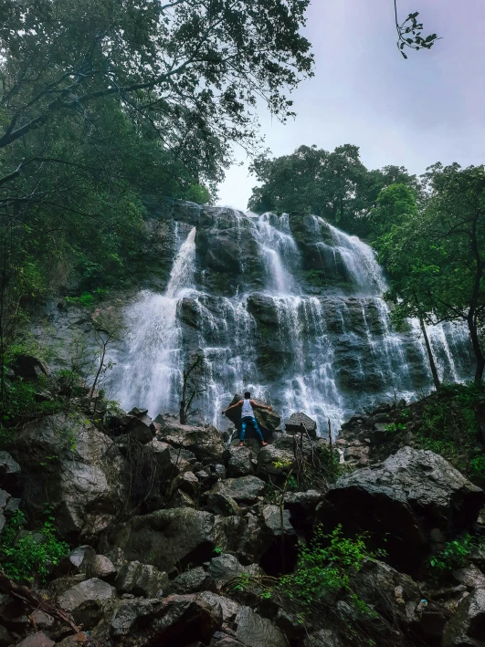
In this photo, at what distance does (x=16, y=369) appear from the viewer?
24.2 ft

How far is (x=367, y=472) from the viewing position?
201 inches

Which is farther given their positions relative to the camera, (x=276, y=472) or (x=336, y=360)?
(x=336, y=360)

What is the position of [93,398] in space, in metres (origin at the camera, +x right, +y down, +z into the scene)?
(-2.89, 1.45, 7.14)

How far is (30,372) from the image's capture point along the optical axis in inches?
291

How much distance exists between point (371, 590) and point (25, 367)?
23.2ft

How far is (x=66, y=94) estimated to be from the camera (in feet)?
23.4

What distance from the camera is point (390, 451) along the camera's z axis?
29.9ft

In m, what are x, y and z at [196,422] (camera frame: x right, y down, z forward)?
(-1.71, 3.69, 13.77)

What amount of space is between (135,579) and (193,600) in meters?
1.41

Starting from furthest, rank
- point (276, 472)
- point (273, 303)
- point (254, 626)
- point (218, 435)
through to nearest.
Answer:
point (273, 303) > point (218, 435) > point (276, 472) > point (254, 626)

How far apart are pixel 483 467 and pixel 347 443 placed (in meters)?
3.96

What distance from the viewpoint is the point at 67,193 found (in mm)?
8503

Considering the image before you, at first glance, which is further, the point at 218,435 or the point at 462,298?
the point at 462,298

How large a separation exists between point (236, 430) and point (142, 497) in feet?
19.8

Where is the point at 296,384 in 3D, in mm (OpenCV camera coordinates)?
(2455, 2793, 16859)

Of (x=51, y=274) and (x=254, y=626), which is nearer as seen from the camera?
(x=254, y=626)

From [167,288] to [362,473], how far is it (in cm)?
1832

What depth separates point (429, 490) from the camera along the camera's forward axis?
4.82m

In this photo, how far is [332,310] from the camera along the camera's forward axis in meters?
19.4

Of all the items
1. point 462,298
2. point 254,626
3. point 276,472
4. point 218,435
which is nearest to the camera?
point 254,626

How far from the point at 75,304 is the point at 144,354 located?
4606 millimetres

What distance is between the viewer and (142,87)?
24.8 feet
